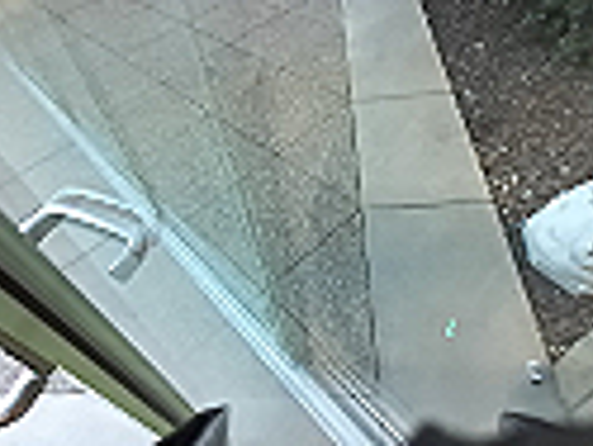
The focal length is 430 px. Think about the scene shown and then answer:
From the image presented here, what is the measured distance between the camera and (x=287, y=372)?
4.192 feet

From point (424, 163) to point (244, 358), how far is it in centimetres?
95.5

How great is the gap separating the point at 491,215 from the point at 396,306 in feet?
1.578

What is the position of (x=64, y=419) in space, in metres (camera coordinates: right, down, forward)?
(-0.835, 0.711, 1.558)

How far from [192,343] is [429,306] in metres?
0.743

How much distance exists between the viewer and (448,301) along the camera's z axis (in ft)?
4.207

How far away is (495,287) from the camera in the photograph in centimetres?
128.8

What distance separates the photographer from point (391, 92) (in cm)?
182.2

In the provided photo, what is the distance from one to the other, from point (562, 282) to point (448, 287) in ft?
1.037

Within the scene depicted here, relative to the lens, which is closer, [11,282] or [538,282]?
[11,282]

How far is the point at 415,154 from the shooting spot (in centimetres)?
163.9

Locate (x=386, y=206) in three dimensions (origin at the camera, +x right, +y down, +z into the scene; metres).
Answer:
(0.318, -0.058, 1.501)

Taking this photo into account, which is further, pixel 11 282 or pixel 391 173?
pixel 391 173

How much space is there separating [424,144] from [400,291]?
2.122 feet

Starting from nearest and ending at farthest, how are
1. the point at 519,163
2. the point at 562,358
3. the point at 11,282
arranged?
the point at 11,282 → the point at 562,358 → the point at 519,163

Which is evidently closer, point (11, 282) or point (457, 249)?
point (11, 282)

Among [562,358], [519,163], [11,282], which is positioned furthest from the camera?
[519,163]

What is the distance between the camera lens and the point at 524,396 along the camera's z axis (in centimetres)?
110.6

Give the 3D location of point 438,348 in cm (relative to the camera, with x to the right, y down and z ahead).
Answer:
(40.6, 35.9, 120.7)

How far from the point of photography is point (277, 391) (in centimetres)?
126.7

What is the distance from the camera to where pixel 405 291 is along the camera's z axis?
1.320 m

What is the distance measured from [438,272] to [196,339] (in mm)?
794

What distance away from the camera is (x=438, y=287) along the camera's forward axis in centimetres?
131.4
